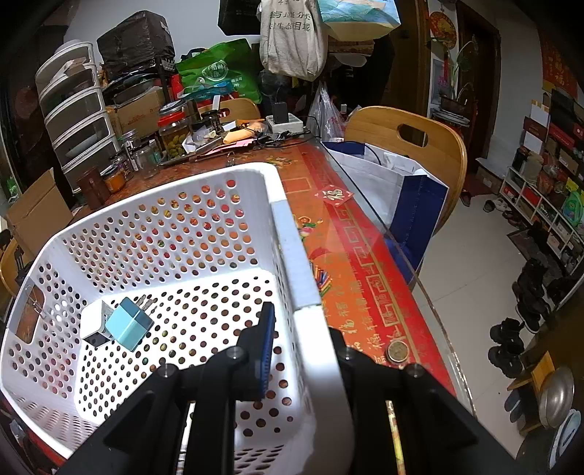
Query: the camera and the blue charger located at column 130, row 323 more than 0.07 m apart?
(a) No
(b) Yes
Result: b
Query: the camera and the spot at column 444, row 240 more than 0.7 m apart?
(a) Yes
(b) No
Result: a
Query: the camera and the spot at column 332, row 221 more than 0.1 m apart?
(a) Yes
(b) No
Result: a
